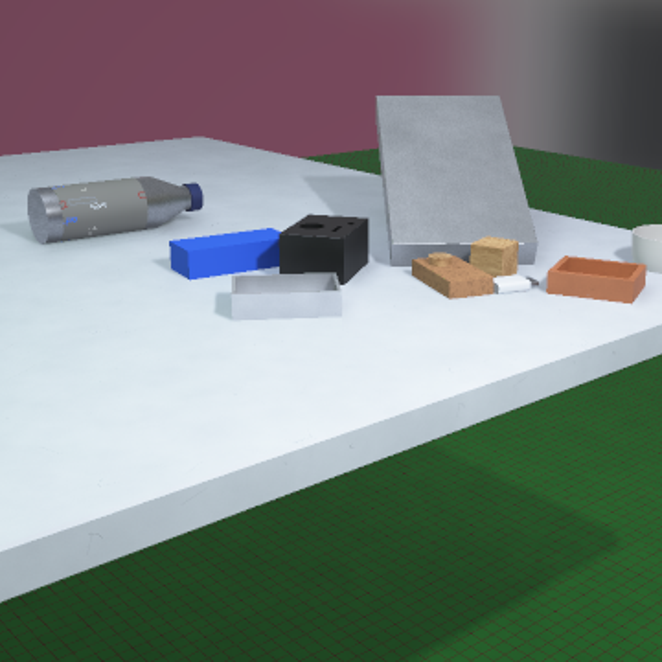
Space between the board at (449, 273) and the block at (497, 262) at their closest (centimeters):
0.6 centimeters
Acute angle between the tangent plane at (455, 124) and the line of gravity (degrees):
64 degrees
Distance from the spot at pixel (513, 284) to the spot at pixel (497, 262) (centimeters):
3.9 centimeters
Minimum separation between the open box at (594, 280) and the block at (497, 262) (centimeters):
4.1 centimeters
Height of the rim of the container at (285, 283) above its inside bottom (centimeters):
1.8 centimeters
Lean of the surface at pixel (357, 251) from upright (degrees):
0 degrees
